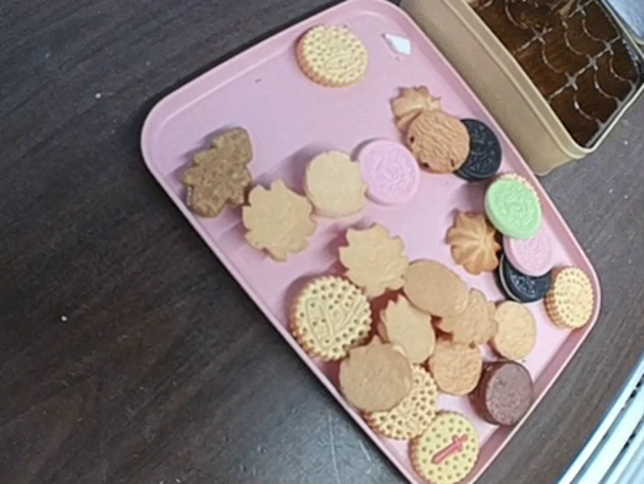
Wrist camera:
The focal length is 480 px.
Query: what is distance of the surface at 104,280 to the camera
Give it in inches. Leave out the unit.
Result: 9.9
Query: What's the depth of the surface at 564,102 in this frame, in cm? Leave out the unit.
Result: 32.5
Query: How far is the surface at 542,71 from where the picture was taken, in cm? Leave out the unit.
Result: 32.3
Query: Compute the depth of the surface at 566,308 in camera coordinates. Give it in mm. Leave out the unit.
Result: 327
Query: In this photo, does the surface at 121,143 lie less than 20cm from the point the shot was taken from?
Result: No
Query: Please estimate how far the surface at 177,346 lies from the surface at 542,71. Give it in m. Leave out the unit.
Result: 0.313
